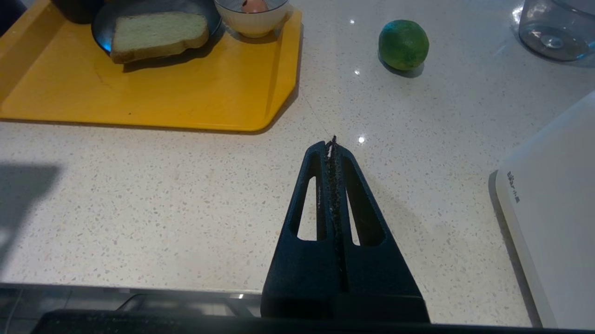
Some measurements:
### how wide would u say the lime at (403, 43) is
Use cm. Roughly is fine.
7 cm

